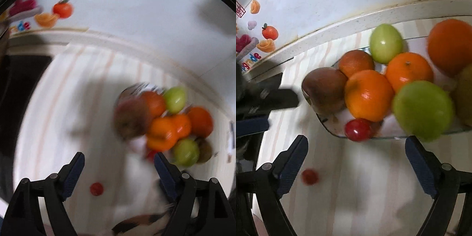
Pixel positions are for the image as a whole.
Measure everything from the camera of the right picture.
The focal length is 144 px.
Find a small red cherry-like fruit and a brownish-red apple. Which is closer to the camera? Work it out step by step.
Small red cherry-like fruit: at (358, 129), depth: about 14.9 cm
Brownish-red apple: at (324, 91), depth: about 17.4 cm
Compare the depths: 14.9 < 17.4
Closer: small red cherry-like fruit
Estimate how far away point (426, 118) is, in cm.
10.5
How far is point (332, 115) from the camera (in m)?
0.214
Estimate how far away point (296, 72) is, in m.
0.354
